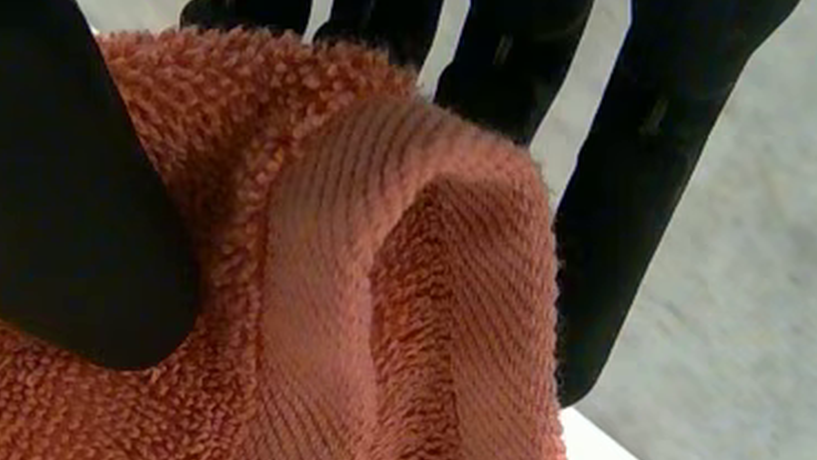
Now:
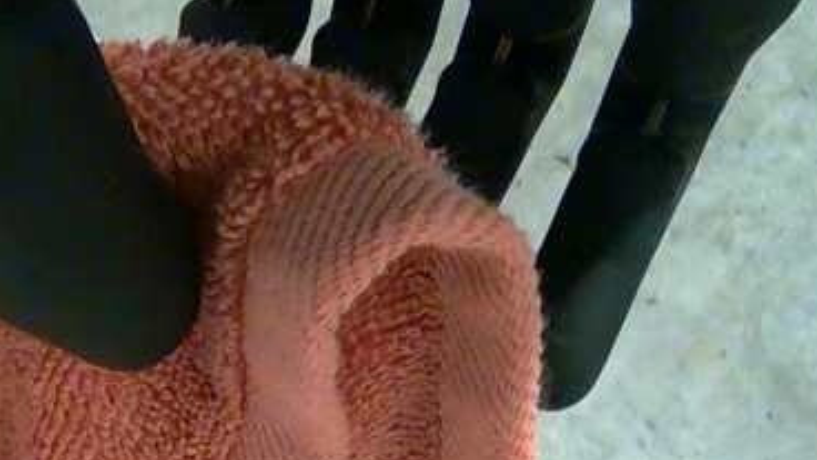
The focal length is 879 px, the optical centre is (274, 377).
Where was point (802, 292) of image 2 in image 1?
[813, 144]
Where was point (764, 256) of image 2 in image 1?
[770, 113]
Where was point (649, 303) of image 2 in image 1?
hidden
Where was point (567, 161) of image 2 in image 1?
hidden
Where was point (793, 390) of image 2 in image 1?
[815, 248]
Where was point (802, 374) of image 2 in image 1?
out of view
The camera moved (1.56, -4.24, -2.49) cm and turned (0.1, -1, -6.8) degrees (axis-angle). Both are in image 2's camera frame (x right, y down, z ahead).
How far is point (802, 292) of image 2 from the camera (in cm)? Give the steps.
Same point in image 1: (813, 144)
Lens distortion: small
Without the rotation = (813, 144) rotated by (-0.1, 1, 6.8) degrees = (858, 210)
Disparity in y = 210 - 292 = -82 px
Pixels from centre = 210 - 377 = -167 px
Depth = (focal length × move down - pixels from centre × move ahead) / disparity = (879 × (-4.24) - (-167) × (-2.49)) / (-82) = (-3726.96 - 415.83) / (-82) = -4142.79 / (-82) = 50.5 cm
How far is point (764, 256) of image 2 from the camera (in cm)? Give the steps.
Same point in image 1: (770, 113)
Lens distortion: small
Without the rotation = (770, 113) rotated by (-0.1, 1, 6.8) degrees = (818, 174)
Disparity in y = 174 - 256 = -82 px
Pixels from centre = 174 - 377 = -203 px
Depth = (focal length × move down - pixels from centre × move ahead) / disparity = (879 × (-4.24) - (-203) × (-2.49)) / (-82) = (-3726.96 - 505.47) / (-82) = -4232.43 / (-82) = 51.6 cm
